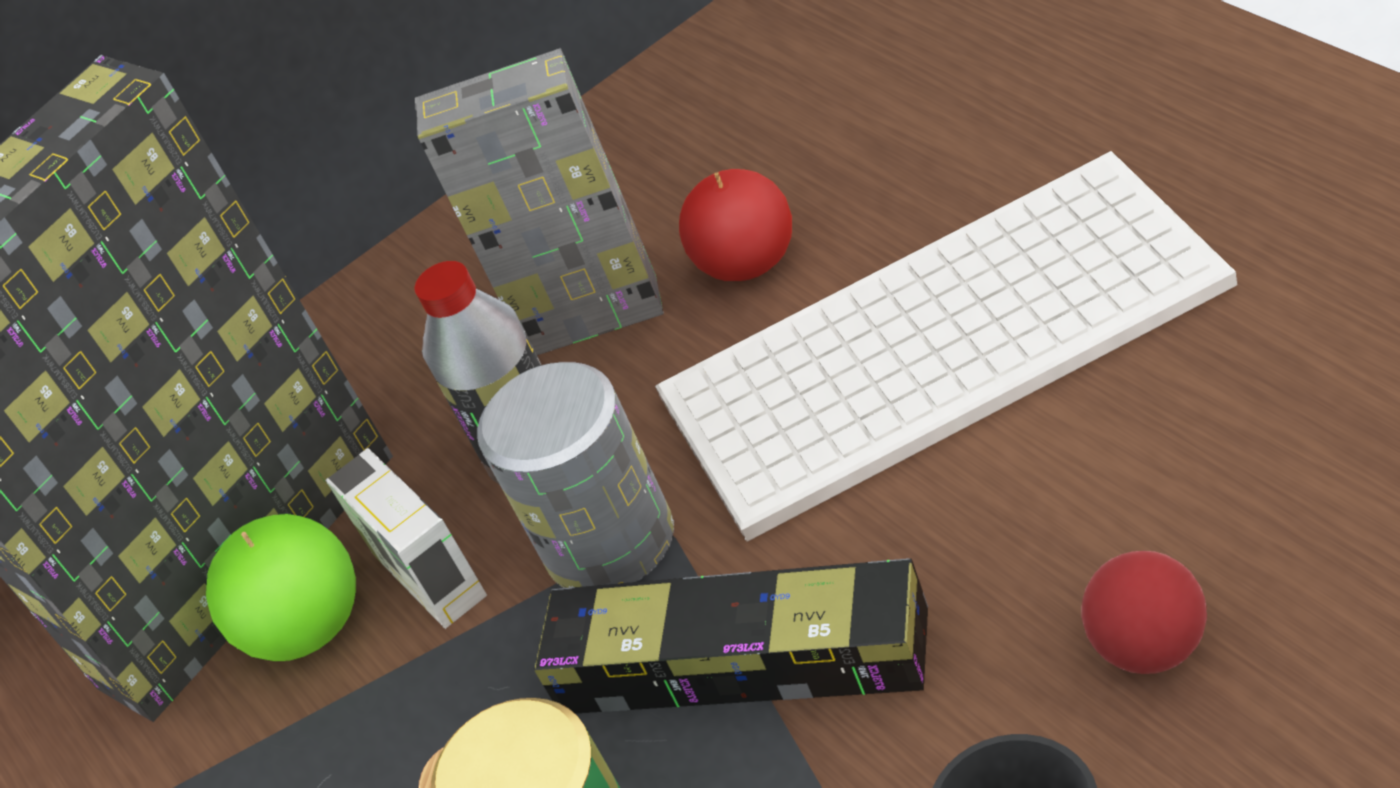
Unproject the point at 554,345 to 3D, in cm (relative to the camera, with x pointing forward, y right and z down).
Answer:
(121.7, -8.8, -2.9)

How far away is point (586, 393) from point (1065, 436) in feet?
0.83

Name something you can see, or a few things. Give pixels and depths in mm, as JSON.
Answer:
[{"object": "box", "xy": [539, 201], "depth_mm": 1141}]

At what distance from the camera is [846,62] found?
1331mm

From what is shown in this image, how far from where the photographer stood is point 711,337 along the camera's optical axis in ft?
3.90

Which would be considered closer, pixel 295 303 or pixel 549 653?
pixel 549 653

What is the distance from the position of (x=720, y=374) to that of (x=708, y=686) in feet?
0.71

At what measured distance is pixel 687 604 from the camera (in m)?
1.00

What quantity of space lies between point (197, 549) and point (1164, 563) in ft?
1.70

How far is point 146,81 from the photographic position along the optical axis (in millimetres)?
992

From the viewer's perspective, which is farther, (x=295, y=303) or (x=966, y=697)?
(x=295, y=303)

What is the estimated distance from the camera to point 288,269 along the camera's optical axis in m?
1.44

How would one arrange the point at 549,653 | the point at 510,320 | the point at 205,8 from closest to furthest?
the point at 549,653, the point at 510,320, the point at 205,8

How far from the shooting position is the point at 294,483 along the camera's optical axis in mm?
1139

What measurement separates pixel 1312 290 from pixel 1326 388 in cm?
7.2

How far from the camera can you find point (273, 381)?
43.52 inches

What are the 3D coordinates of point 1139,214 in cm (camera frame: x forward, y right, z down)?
(112.9, 24.7, -10.1)

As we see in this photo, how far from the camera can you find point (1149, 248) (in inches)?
43.83
